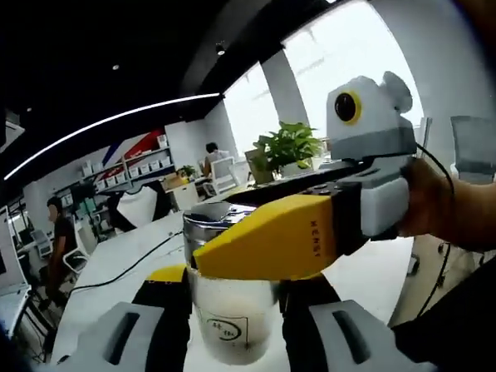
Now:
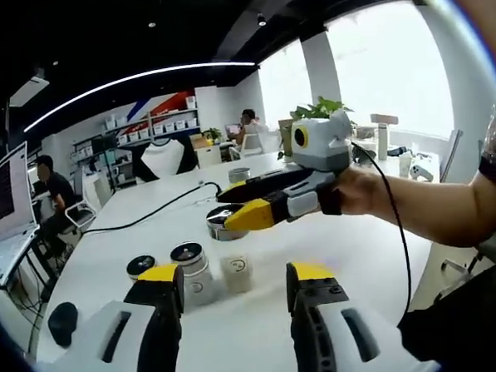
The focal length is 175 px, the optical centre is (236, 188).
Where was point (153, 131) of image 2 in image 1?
[129, 175]
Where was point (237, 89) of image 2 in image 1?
[205, 122]
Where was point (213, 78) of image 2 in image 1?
[182, 114]
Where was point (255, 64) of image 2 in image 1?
[220, 94]
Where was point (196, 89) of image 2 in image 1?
[166, 127]
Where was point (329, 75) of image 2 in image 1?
[292, 93]
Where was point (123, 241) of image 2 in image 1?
[108, 298]
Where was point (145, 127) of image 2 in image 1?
[121, 171]
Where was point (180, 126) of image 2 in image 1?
[155, 167]
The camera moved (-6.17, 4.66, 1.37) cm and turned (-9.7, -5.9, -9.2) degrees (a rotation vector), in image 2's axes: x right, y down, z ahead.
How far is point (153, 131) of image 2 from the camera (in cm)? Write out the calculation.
In image 1: (129, 175)
Lens distortion: too large to triangulate
Depth ≈ 443.9 cm
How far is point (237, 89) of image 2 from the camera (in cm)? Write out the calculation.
In image 1: (205, 122)
Lens distortion: too large to triangulate
Depth ≈ 503.8 cm
